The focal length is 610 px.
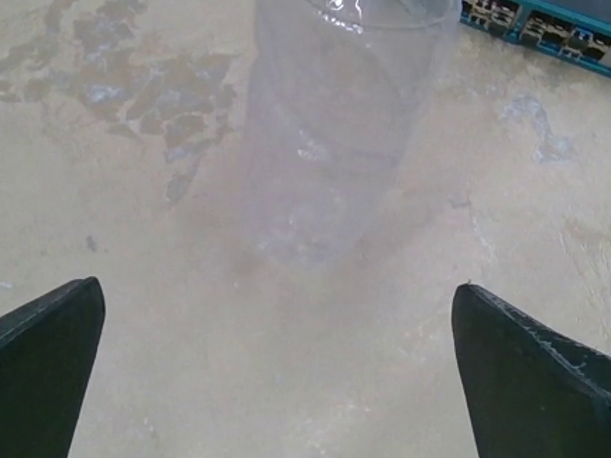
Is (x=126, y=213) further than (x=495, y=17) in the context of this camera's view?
No

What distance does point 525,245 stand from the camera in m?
0.376

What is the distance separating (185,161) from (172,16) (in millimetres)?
120

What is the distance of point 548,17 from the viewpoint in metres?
0.400

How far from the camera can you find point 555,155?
399 mm

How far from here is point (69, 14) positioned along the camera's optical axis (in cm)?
43.0

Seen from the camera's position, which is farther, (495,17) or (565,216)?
(495,17)

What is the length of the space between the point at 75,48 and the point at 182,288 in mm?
194

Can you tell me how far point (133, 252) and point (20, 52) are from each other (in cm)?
17.5

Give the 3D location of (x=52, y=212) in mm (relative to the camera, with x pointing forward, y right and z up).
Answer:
(374, -156, 11)

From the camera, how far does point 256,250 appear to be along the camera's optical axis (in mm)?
369

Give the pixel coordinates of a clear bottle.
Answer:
[349, 65]

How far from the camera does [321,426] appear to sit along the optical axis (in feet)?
1.098

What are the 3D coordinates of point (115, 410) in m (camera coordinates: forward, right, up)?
(0.334, -0.103, -0.098)

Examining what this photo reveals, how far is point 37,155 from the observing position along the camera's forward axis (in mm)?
388

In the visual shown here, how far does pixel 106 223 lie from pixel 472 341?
0.948 feet

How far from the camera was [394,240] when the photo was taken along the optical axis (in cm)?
37.4

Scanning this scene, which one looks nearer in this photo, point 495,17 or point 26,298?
point 26,298
